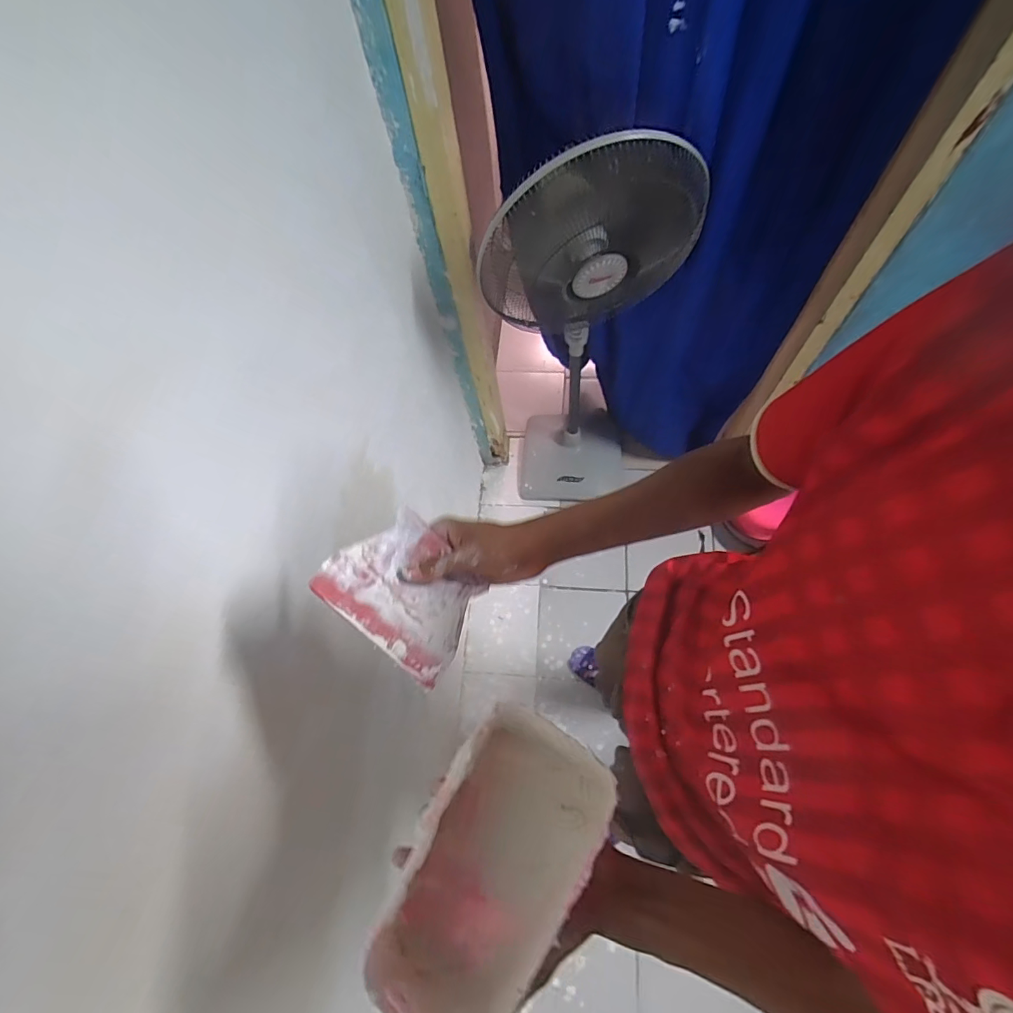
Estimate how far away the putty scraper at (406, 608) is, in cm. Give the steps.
Edges: (325, 560), (450, 665)
Actual size ~ 13.5 cm
Apparent size = sqrt((450 - 325)**2 + (665 - 560)**2) = 163 px
Focal length ~ 470 px
Distance from the camera = focal length * actual size / apparent size = 470 * 13.5 / 163 = 38.9 cm
